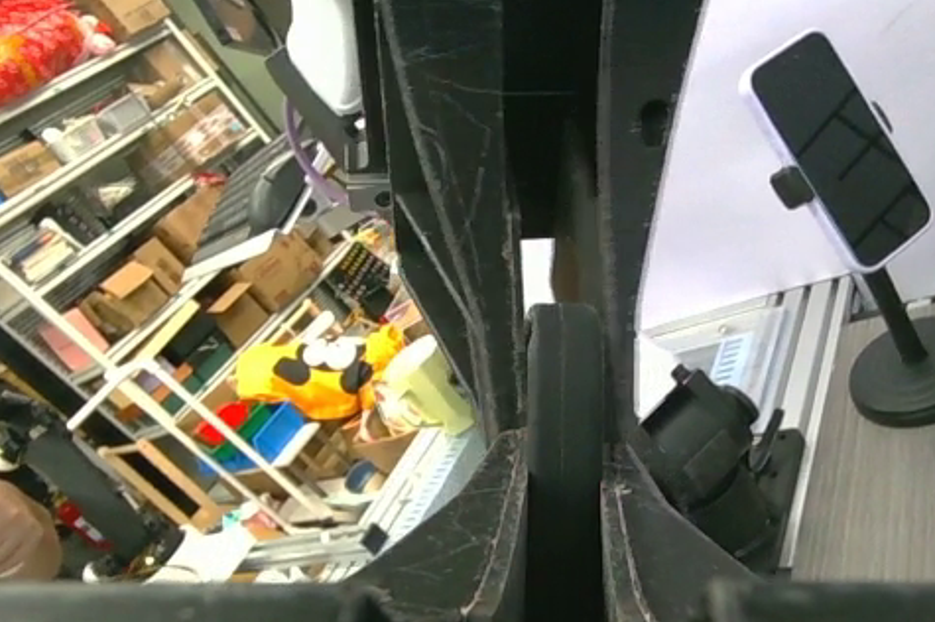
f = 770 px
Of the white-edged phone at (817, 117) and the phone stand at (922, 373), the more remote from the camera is the phone stand.
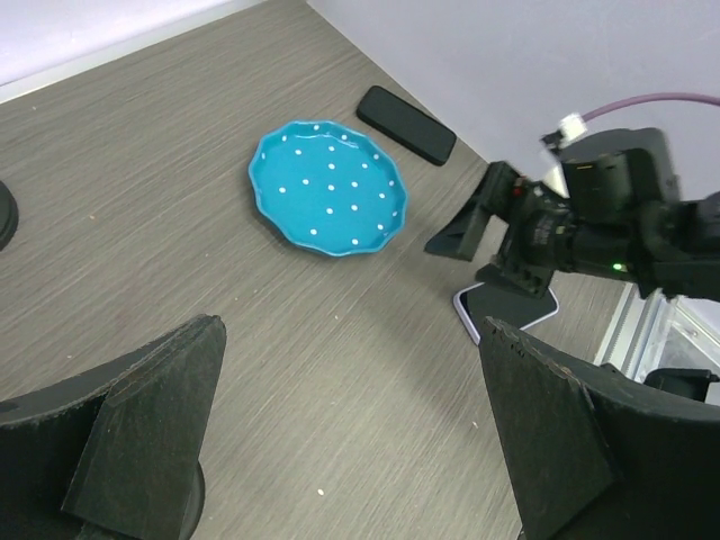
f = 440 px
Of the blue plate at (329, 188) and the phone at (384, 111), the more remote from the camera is the phone.
